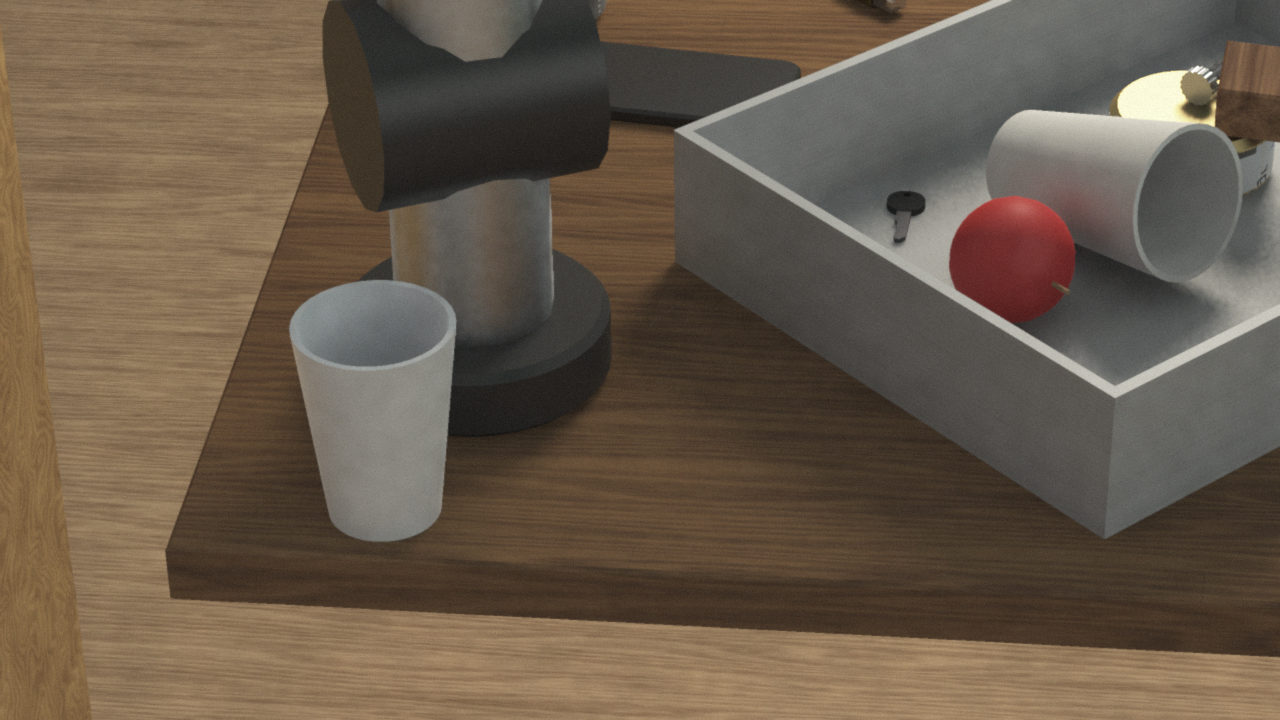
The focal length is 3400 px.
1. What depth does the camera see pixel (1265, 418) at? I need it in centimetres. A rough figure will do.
153 cm
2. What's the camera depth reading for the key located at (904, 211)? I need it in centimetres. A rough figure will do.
172 cm
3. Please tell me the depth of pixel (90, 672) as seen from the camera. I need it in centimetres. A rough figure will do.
254 cm
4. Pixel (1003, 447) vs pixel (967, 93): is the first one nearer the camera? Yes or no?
yes
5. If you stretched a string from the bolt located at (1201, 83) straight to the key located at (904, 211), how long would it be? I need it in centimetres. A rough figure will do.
17 cm
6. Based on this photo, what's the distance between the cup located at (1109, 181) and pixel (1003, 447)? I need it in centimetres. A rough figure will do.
16 cm
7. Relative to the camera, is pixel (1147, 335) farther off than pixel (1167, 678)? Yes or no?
no
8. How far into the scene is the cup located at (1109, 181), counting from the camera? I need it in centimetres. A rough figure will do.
162 cm
